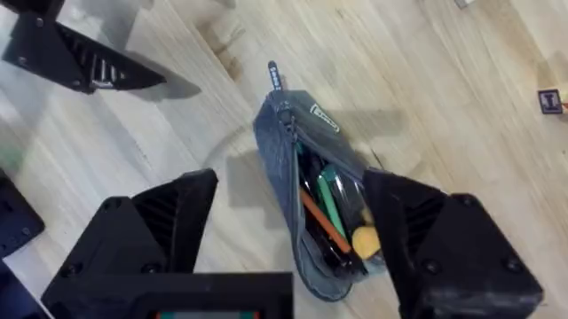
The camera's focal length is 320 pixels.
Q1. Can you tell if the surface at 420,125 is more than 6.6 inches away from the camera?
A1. yes

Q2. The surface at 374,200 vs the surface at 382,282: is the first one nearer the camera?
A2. yes

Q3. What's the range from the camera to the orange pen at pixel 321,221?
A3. approx. 14 inches

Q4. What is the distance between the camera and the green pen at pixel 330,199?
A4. approx. 14 inches

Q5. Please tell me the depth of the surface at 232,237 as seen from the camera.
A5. approx. 16 inches

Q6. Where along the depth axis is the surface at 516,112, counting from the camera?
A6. approx. 15 inches

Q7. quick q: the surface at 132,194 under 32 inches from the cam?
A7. yes

